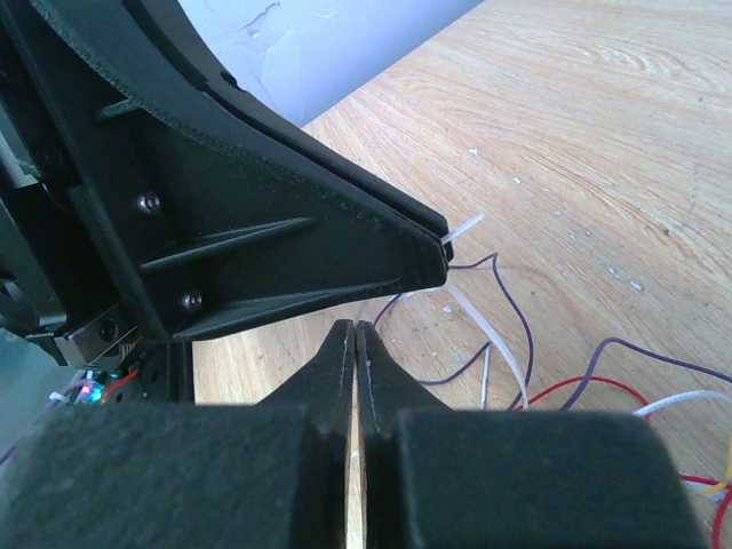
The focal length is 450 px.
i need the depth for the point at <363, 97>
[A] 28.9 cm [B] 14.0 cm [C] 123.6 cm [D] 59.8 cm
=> D
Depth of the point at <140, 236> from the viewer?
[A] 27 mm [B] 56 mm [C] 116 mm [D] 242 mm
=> C
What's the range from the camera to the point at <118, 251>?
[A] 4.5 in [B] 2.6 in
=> A
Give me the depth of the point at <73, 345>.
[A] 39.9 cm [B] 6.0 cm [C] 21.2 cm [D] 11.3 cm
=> D
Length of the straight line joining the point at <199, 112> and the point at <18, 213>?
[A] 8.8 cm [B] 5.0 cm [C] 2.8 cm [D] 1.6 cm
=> B
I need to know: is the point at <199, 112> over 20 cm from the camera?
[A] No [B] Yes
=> A
